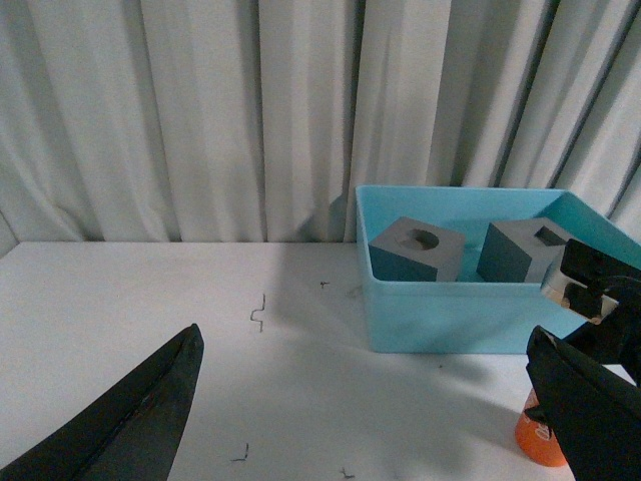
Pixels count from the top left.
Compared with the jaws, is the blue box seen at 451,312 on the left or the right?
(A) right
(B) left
A

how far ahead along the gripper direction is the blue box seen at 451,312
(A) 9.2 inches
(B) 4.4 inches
A

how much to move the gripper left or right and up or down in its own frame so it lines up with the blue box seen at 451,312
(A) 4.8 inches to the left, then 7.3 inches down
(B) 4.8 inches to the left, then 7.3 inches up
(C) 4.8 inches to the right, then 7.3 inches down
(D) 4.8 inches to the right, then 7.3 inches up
C

